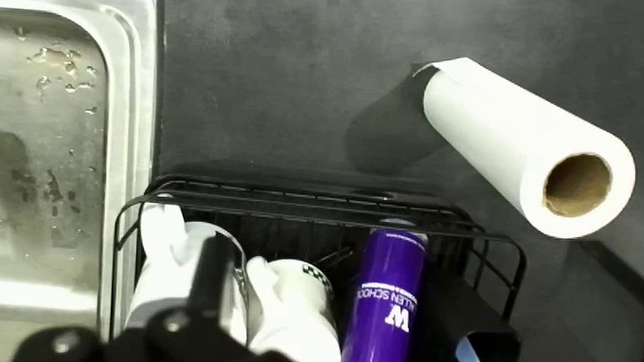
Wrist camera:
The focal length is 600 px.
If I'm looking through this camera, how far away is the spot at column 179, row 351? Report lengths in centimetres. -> The spot at column 179, row 351 sits about 10.3 cm away.
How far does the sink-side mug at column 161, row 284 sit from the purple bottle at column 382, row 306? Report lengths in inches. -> It's about 6.3 in.
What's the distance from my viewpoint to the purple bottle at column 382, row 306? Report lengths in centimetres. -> The purple bottle at column 382, row 306 sits about 44.1 cm away.
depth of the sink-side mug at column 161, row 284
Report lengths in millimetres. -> 404 mm or so.
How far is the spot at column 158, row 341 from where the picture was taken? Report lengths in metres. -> Maybe 0.105 m.
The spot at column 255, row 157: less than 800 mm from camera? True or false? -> True.
